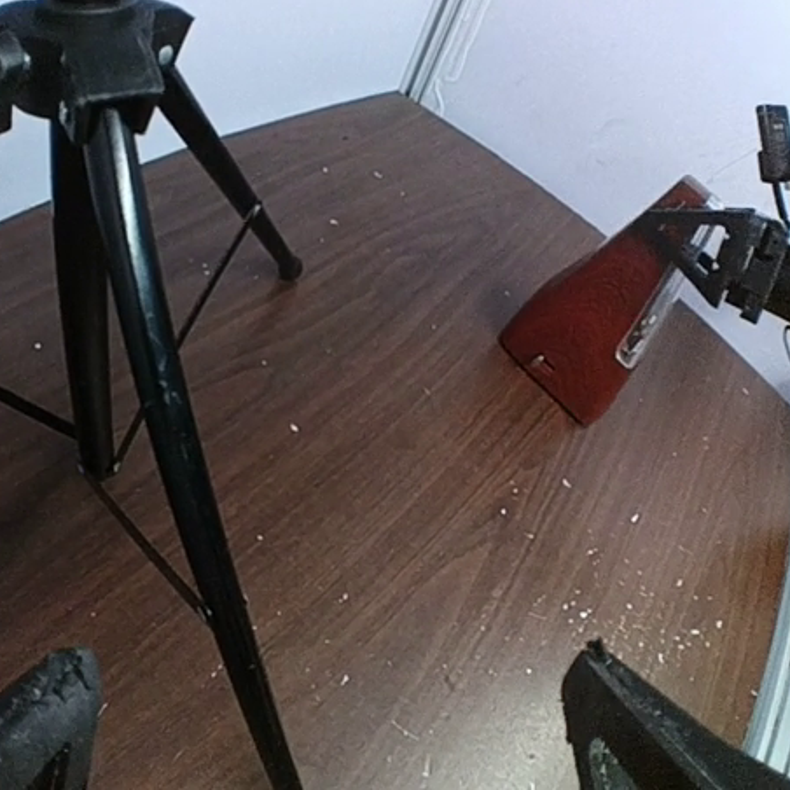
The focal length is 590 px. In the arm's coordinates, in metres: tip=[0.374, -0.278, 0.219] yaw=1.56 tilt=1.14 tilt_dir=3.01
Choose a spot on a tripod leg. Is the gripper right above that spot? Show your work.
Tripod leg: pixel (112, 156)
Spot straight below the gripper: (227, 752)
Error right in the picture ~ -0.061 m
Error up in the picture ~ 0.101 m
Picture right, in the arm's axes = (cos(yaw), sin(yaw)) = (cos(1.56), sin(1.56)) = (0.011, 1.000)
Picture up, in the arm's axes = (-sin(yaw), cos(yaw)) = (-1.000, 0.011)
Move = error right * picture right + error up * picture up = -0.061 * (0.011, 1.000) + 0.101 * (-1.000, 0.011) = (-0.102, -0.060) m
Target = tip + move = (0.374, -0.278) + (-0.102, -0.060) = (0.272, -0.338) m
Length of the move = sqrt((-0.102)**2 + (-0.060)**2) = 0.118 m
Lined up (within 0.02 m)? 0.118 >= 0.02, so no
